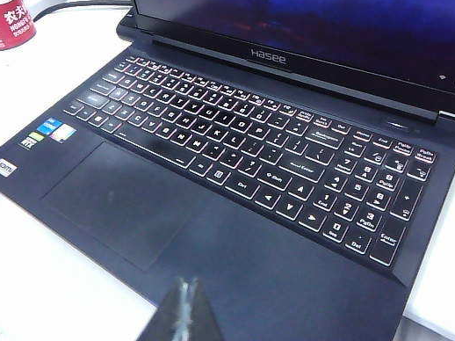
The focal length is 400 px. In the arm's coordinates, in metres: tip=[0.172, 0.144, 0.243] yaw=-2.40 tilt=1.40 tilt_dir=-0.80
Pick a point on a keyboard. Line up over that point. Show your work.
Keyboard: at (246, 148)
Where the gripper would land: below the image
Gap right in the image: about 0.003 m
Gap up in the image: about 0.193 m
Image right, in the arm's axes = (cos(yaw), sin(yaw)) = (cos(-2.40), sin(-2.40)) = (-0.737, -0.675)
Image up, in the arm's axes = (-sin(yaw), cos(yaw)) = (0.675, -0.737)
Move = gap right * image right + gap up * image up = 0.003 * (-0.737, -0.675) + 0.193 * (0.675, -0.737) = (0.128, -0.144) m
Goal = tip + move = (0.172, 0.144) + (0.128, -0.144) = (0.300, 0.000) m
Distance to move = sqrt(0.128^2 + (-0.144)^2) = 0.193 m
Lined up before the move (within 0.02 m)? 0.193 >= 0.02, so no
